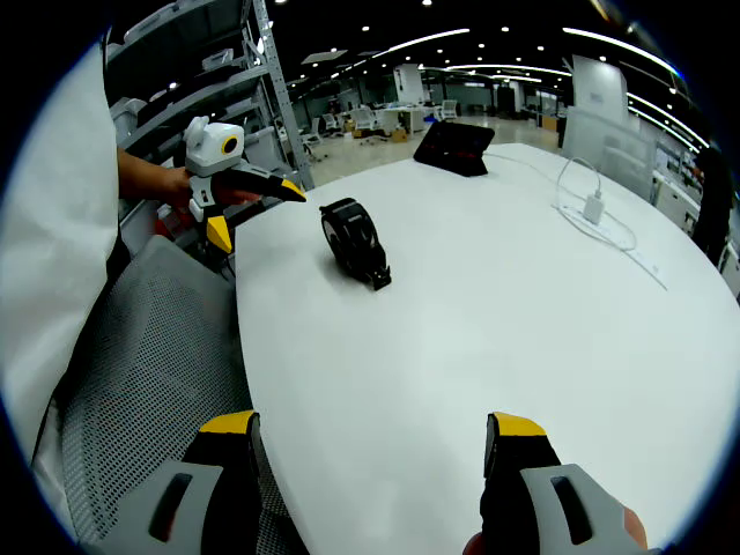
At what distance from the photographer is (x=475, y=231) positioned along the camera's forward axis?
0.993 ft

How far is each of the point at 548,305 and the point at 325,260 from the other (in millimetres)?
270

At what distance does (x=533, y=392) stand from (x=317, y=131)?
5.695m

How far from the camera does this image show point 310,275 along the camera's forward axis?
0.297m

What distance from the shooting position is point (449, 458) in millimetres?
138

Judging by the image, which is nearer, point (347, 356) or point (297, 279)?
point (347, 356)

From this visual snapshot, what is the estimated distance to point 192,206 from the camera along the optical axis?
0.779 feet

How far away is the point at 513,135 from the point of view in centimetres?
276.1

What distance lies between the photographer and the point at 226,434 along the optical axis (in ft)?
0.238

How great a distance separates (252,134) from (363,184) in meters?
0.901

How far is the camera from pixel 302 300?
26.9cm

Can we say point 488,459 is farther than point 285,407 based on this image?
No

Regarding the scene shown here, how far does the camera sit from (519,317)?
20.5cm

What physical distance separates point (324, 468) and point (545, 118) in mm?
5876

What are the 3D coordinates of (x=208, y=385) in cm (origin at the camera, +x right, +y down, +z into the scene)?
(-18.0, 10.1, 20.9)

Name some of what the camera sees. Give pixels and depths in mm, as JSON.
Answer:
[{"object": "tape measure", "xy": [356, 239], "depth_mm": 256}]

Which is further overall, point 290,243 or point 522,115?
point 522,115

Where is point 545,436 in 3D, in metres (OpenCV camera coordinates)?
(0.069, 0.058, 0.068)
